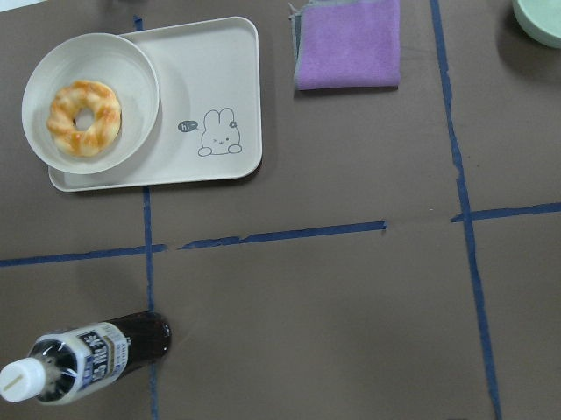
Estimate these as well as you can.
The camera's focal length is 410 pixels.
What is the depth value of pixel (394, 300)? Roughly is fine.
0.46 metres.
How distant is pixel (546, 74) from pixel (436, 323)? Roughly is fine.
0.31 metres.
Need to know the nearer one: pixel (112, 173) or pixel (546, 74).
Pixel (546, 74).
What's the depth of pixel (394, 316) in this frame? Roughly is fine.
0.46 metres.
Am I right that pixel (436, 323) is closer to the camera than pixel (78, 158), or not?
Yes.
